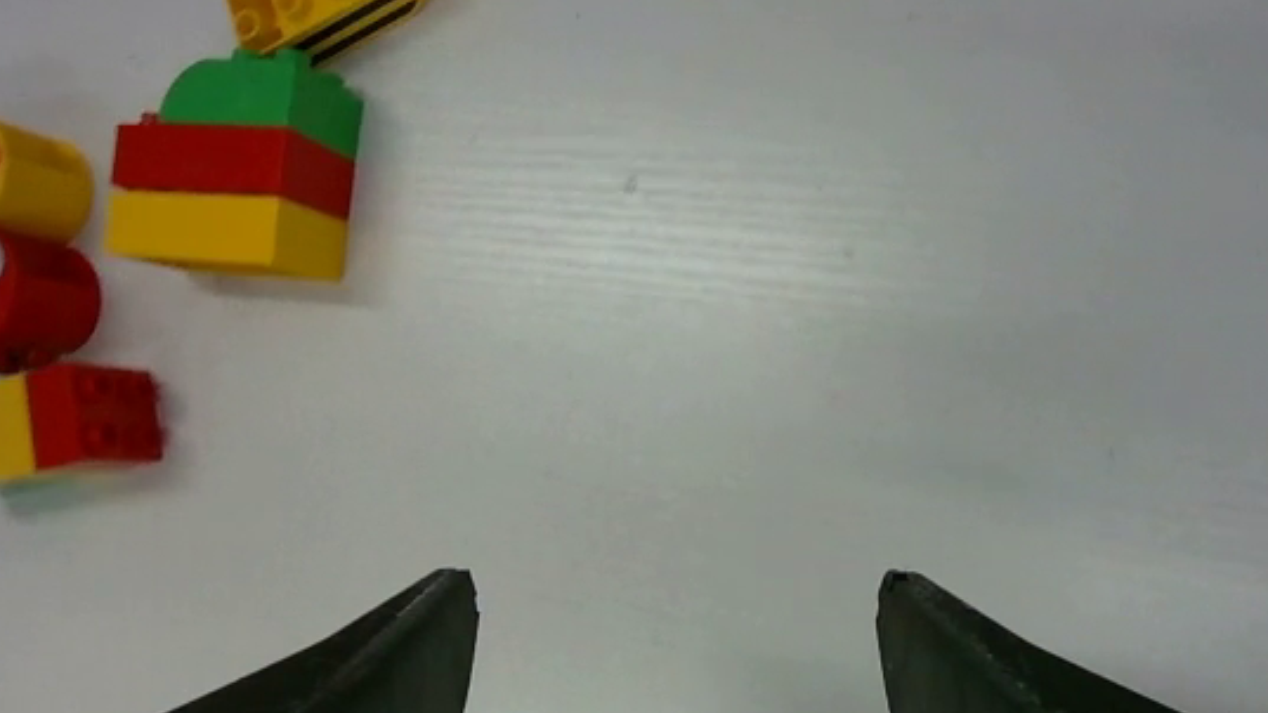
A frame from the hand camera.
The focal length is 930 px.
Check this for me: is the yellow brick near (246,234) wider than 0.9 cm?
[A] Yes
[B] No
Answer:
A
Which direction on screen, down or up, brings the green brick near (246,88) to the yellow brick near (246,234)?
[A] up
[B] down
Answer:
B
